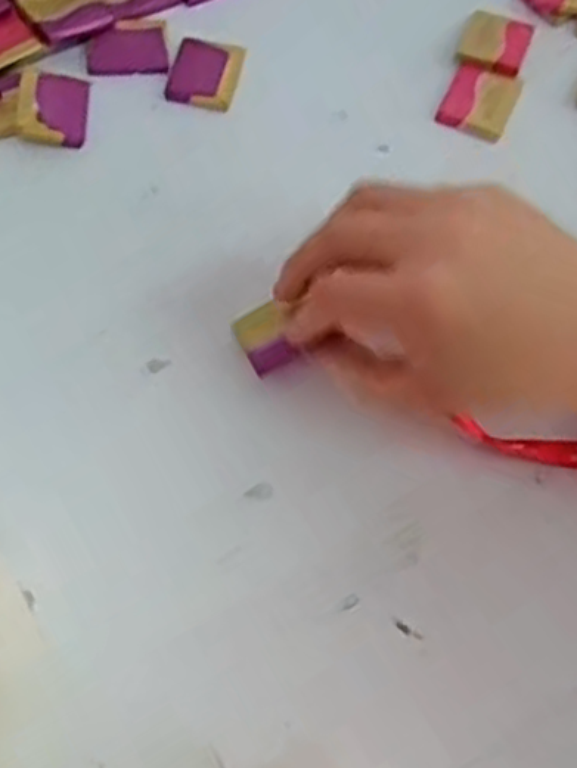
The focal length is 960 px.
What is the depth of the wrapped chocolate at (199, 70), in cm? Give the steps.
Opposite edges: (170, 67), (238, 81)
Physical span ≈ 3.4 cm
Span in the image = sqrt((238 - 170)^2 + (81 - 67)^2) = 69 px
Depth = focal length * physical span / span in the image = 960 * 3.4 / 69 = 47.3 cm
